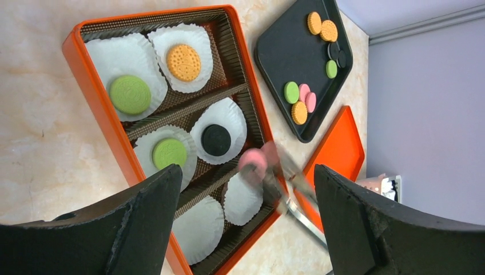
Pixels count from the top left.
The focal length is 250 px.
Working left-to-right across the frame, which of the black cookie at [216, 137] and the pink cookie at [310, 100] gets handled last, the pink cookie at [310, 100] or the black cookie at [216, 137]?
the pink cookie

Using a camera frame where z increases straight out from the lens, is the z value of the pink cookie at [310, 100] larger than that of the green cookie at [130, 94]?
yes

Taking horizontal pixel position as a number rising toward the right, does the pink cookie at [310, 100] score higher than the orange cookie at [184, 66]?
yes

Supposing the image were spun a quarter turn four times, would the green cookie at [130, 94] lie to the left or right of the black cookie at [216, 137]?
left

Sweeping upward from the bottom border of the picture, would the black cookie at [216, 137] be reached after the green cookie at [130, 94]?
no

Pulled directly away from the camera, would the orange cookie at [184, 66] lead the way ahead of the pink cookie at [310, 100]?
no

